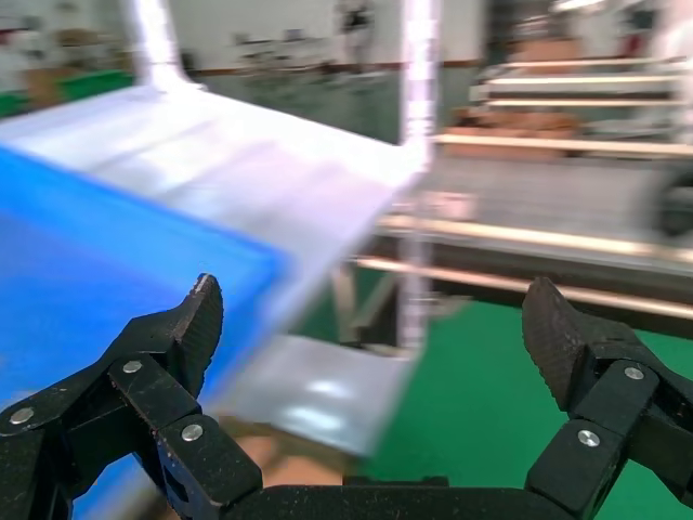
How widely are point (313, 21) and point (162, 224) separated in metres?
5.53

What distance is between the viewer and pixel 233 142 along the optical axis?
26.69 inches

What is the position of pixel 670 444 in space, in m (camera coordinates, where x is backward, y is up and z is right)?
(-0.099, -0.040, 0.069)

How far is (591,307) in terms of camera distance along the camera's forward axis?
875 mm

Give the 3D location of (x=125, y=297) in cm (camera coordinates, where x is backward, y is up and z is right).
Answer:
(-36.1, -2.9, -17.0)

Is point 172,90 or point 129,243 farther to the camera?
point 172,90

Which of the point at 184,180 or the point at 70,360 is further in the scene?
the point at 184,180

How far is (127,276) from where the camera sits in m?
0.38

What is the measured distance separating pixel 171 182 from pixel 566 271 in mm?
739

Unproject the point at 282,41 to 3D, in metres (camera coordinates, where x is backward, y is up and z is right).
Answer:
(-5.398, 2.493, -0.735)

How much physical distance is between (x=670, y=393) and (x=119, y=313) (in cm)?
34.2

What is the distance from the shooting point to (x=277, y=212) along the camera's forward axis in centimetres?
52.8

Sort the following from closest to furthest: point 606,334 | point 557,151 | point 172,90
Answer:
1. point 606,334
2. point 172,90
3. point 557,151

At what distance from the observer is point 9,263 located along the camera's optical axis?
388 millimetres

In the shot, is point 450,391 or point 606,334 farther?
point 450,391

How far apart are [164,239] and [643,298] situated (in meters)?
0.84

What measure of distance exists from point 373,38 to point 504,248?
4.94 m

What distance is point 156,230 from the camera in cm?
36.2

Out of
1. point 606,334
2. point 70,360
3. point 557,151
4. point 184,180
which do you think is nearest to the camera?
point 606,334

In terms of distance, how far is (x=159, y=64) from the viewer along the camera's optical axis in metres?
0.74

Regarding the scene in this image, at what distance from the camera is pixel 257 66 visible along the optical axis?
561.9cm

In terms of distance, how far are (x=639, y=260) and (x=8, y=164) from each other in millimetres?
962

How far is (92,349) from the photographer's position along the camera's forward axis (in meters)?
0.32
